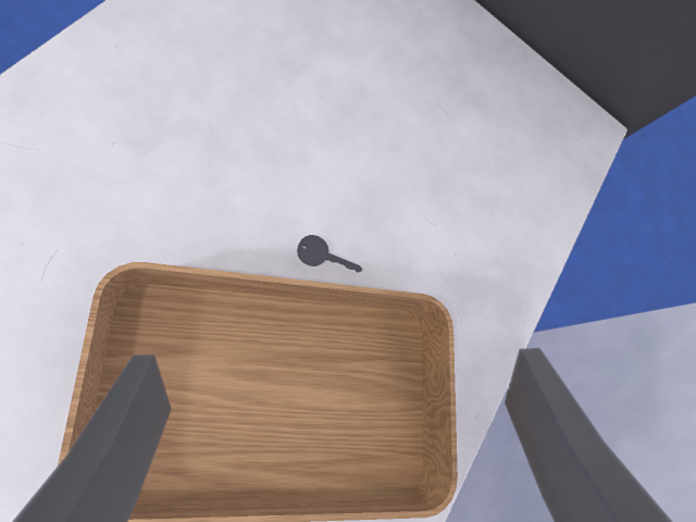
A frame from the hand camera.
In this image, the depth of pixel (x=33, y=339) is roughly 322 mm.
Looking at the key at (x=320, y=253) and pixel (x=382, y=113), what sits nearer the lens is the key at (x=320, y=253).
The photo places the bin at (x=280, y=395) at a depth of 358 mm.
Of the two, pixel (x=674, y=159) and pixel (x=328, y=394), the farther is pixel (x=674, y=159).
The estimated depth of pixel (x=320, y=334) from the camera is 381 mm.
